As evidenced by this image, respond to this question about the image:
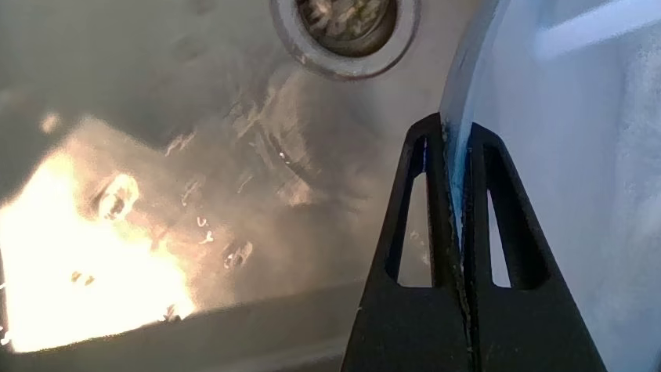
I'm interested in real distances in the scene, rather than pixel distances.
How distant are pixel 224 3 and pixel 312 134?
0.360 ft

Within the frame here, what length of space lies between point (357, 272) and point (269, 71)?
16.6 cm

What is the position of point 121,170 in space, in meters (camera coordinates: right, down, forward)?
(-0.130, -0.011, 0.344)

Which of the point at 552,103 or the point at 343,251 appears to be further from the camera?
the point at 343,251

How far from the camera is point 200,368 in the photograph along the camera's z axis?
0.366 metres

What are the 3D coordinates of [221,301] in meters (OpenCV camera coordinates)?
(-0.073, 0.079, 0.369)

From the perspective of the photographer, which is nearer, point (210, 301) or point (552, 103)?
point (552, 103)

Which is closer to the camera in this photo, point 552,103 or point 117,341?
point 552,103

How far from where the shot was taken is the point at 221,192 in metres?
0.367

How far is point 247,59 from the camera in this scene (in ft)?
1.210

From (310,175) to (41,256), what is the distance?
6.83 inches

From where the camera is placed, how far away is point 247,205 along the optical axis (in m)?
0.374

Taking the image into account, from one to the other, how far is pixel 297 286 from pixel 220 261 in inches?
2.31

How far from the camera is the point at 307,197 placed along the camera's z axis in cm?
39.0

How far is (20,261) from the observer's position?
0.325 m

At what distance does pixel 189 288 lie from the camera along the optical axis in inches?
14.23

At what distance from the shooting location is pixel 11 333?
32.3 centimetres

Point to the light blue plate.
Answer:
(602,181)
